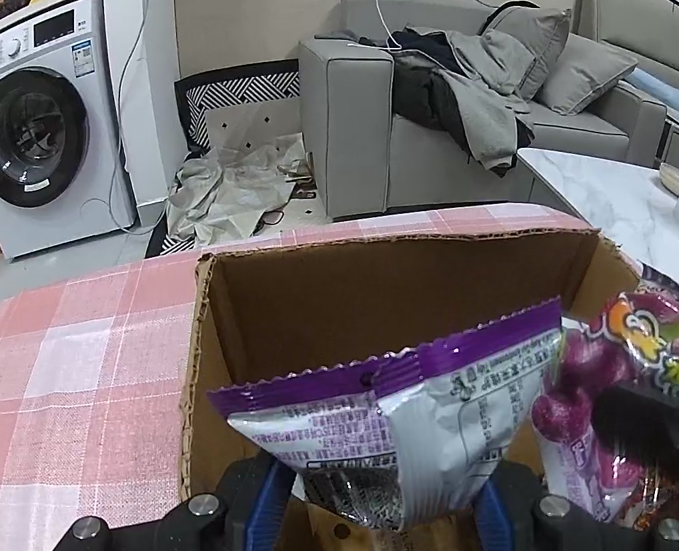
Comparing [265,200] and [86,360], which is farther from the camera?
[265,200]

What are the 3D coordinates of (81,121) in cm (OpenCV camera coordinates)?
(-90.9, -56.1, 116.8)

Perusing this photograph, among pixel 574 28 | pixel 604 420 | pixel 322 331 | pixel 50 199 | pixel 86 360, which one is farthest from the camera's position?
pixel 574 28

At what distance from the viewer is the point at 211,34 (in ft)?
5.533

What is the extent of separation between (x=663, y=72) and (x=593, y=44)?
112.3cm

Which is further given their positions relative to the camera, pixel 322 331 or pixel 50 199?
pixel 50 199

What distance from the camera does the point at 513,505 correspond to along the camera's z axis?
6.7cm

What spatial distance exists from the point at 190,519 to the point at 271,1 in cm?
210.5

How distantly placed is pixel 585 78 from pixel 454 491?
80.22 inches

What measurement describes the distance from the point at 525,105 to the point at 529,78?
0.187m

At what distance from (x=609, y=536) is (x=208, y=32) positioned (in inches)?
84.91

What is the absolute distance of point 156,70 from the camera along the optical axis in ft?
4.346

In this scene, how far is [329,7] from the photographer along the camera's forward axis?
1.697 meters

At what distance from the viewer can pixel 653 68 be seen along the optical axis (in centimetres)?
190.0

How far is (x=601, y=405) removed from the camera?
0.236ft

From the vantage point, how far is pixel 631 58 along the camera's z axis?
4.664 feet

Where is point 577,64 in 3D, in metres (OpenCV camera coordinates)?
(1.051, -1.013, 1.485)

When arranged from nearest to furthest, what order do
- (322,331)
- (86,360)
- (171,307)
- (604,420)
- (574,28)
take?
(604,420), (322,331), (86,360), (171,307), (574,28)

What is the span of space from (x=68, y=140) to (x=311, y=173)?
0.976 m

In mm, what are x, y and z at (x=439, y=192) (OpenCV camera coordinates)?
(338, -289, 1368)

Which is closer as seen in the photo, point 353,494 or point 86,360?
point 353,494

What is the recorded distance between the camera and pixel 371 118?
1177 millimetres

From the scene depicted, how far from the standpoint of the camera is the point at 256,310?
198 mm
